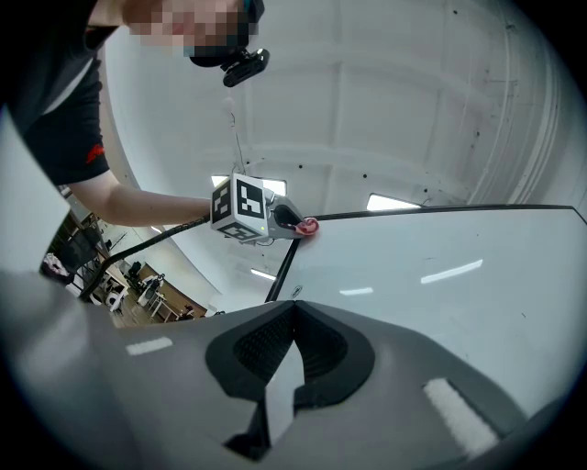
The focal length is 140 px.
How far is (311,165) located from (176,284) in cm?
665.9

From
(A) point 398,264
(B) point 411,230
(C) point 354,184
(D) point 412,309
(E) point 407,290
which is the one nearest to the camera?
(D) point 412,309

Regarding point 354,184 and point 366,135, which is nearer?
point 366,135

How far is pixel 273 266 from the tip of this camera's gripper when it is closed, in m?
4.27

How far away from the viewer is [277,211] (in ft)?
0.97

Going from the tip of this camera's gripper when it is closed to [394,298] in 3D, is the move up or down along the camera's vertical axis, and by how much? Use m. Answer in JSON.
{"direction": "down", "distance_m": 0.039}

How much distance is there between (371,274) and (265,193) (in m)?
0.22

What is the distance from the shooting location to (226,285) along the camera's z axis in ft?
14.69

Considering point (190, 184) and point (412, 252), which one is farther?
point (190, 184)

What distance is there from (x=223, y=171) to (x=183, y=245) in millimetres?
1936

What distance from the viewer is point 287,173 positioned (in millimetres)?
2385

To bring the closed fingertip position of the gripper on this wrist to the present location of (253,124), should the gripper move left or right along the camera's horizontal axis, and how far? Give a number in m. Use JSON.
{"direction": "left", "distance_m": 0.727}

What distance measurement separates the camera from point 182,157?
2.38m

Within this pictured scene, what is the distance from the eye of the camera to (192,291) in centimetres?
443.0

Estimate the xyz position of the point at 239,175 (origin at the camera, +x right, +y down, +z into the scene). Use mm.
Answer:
(-80, -82, 181)

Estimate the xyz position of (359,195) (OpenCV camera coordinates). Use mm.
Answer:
(1090, -660, 2215)

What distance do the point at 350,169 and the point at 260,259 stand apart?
3.50m

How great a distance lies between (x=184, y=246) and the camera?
275.1 cm

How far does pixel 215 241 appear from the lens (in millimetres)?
3704

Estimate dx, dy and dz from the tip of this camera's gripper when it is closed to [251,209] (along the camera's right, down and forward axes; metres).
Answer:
(-0.056, -0.087, 0.084)

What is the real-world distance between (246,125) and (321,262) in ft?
9.08

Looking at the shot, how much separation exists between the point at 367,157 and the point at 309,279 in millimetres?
2242

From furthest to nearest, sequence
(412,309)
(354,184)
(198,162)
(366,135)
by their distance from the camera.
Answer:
(198,162) > (354,184) > (366,135) > (412,309)

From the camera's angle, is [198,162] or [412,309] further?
[198,162]

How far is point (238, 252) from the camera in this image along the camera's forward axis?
4405 millimetres

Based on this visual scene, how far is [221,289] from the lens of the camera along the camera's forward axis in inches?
167.67

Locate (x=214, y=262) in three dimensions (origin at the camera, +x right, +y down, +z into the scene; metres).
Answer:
(-2.495, 0.866, 3.813)
